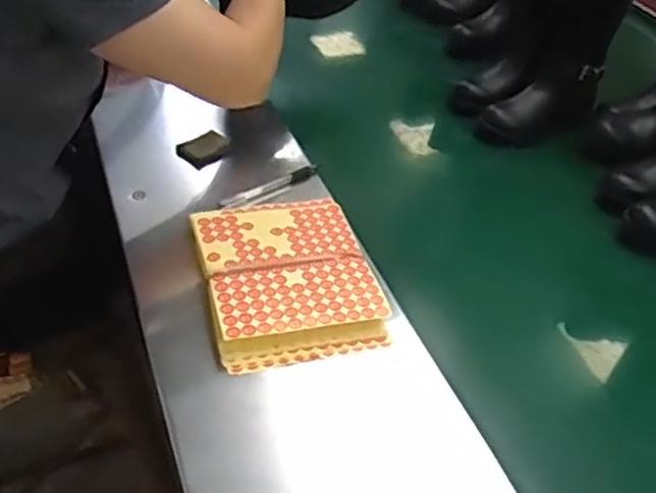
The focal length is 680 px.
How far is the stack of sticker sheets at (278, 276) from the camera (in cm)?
67.7
